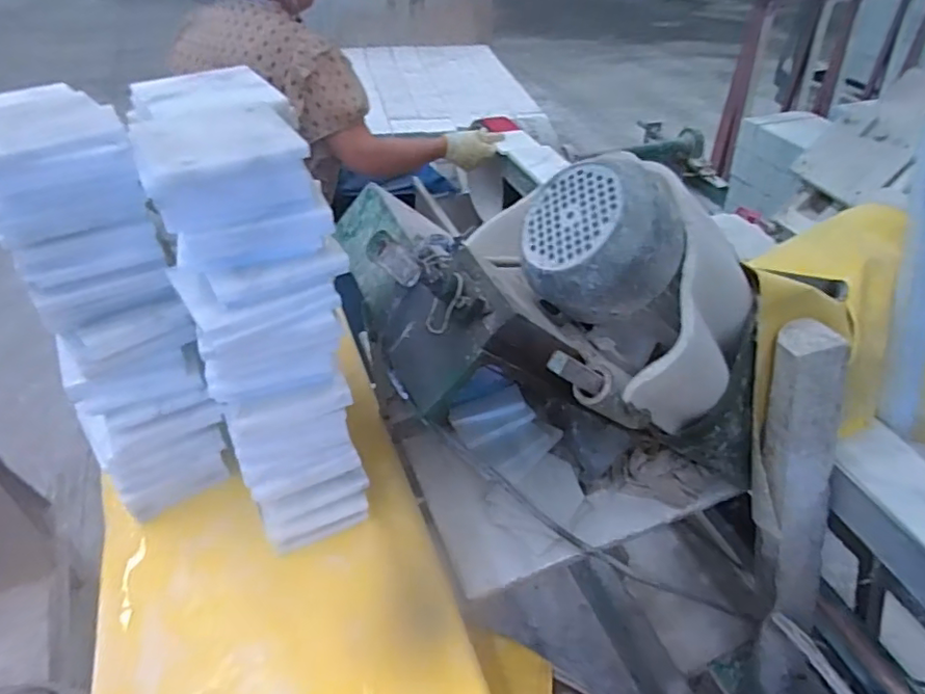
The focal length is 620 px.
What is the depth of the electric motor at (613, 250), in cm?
61.2
